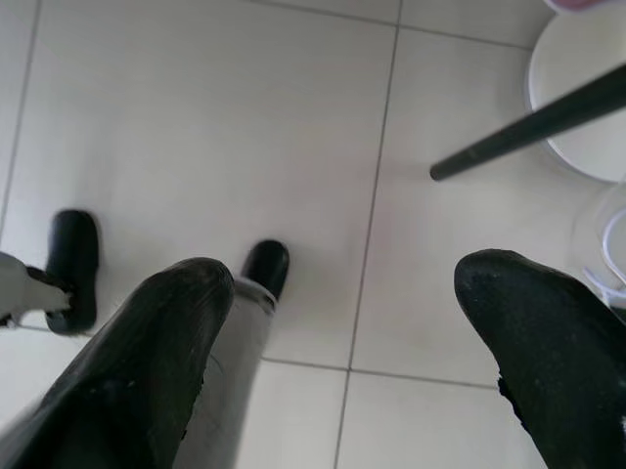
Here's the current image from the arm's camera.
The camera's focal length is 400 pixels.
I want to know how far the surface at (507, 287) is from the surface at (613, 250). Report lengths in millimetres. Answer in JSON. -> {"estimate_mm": 696}
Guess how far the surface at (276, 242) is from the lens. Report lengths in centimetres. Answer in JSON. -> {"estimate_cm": 60.5}
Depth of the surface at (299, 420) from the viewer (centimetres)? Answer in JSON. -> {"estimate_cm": 62.0}
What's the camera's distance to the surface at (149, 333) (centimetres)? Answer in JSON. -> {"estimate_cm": 6.4}
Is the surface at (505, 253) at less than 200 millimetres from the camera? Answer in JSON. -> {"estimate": true}
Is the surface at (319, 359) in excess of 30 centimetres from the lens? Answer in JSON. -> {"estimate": true}
